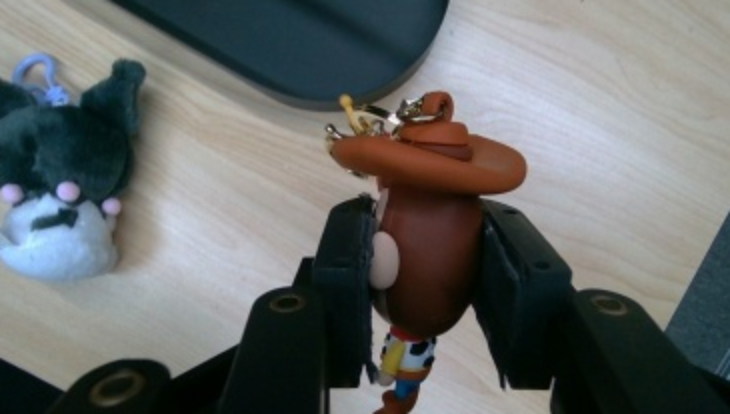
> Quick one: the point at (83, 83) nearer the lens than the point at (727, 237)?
Yes
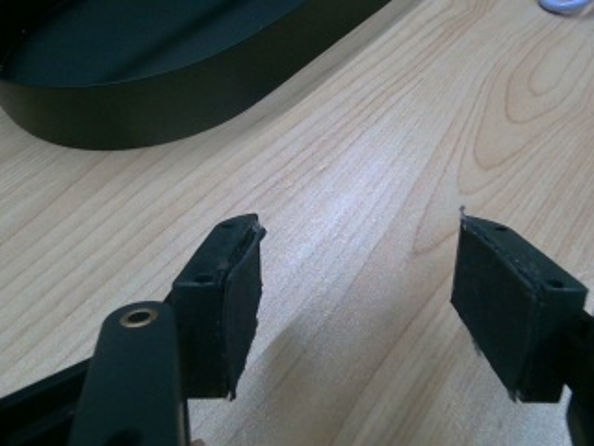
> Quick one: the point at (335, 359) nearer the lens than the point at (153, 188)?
Yes
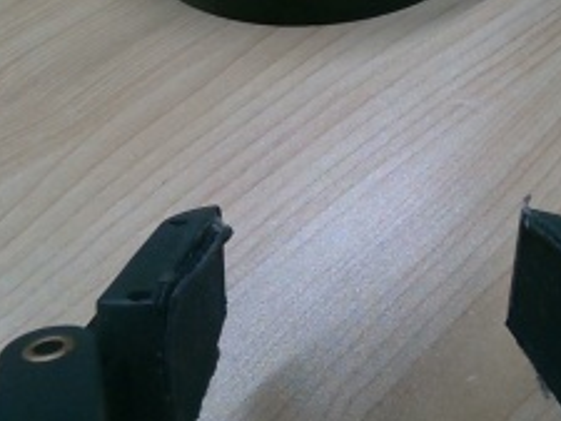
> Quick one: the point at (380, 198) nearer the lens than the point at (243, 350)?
No
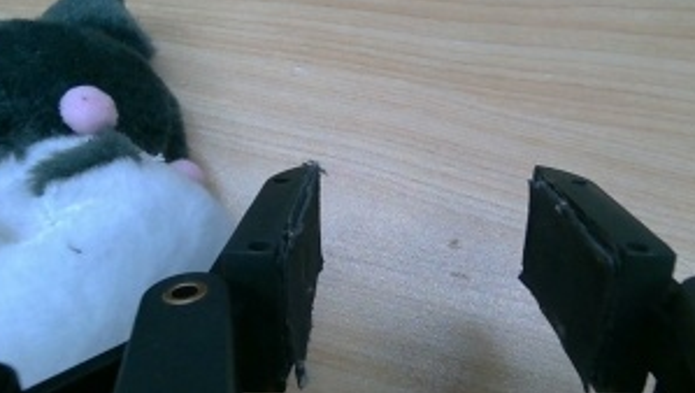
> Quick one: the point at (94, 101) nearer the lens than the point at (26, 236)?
No
